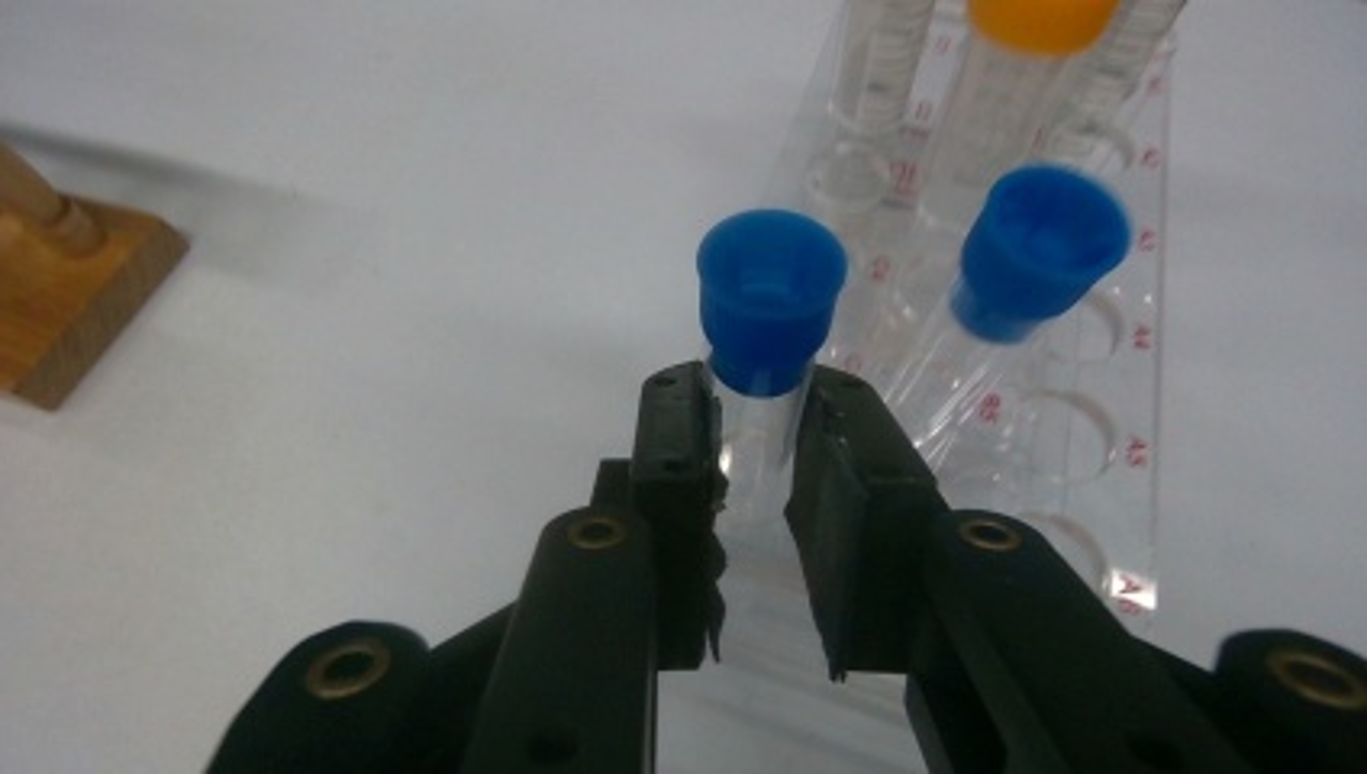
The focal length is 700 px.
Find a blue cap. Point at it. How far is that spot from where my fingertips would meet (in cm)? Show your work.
Where the fingertips would meet: at (738, 427), depth ≈ 11.2 cm
Blue cap: at (772, 256), depth ≈ 7.5 cm
Ahead = object depth - fingertip depth = 7.5 - 11.2 = -3.7 cm
Right of the fingertips ≈ 0.1 cm
Down from the fingertips ≈ -2.0 cm
Distance = √(ahead² + right² + down²) = √((-3.7)² + 0.1² + (-2.0)²) = 4.2 cm
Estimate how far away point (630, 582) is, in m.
0.065
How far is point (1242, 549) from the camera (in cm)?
17.7
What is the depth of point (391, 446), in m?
0.199
